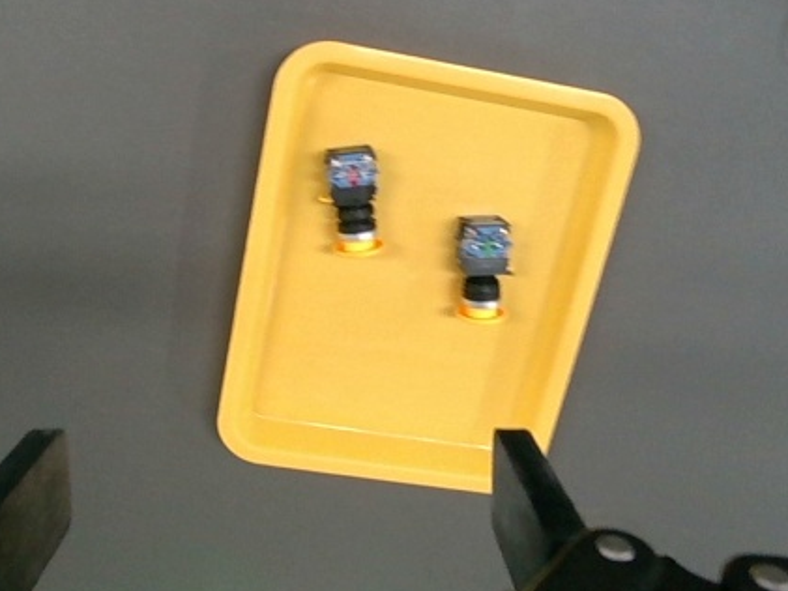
**How wide must the gripper open to fit around the yellow tray in cm? Format: JSON**
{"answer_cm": 26.6}

**Work out how far the yellow tray is from the camera's viewpoint. Answer in cm. Format: JSON**
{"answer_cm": 58.8}

